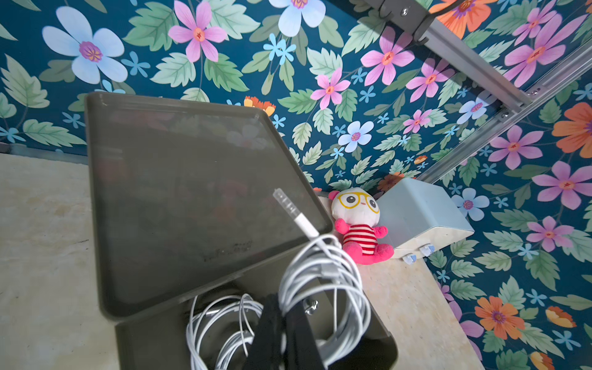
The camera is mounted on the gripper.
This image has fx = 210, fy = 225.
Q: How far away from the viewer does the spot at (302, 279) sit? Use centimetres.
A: 9.0 centimetres
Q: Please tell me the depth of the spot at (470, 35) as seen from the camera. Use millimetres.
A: 368 millimetres
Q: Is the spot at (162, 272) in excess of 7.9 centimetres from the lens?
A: yes
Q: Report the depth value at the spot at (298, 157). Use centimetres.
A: 52.1 centimetres
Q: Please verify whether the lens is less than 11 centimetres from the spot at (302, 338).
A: yes
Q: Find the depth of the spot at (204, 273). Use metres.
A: 0.150 metres
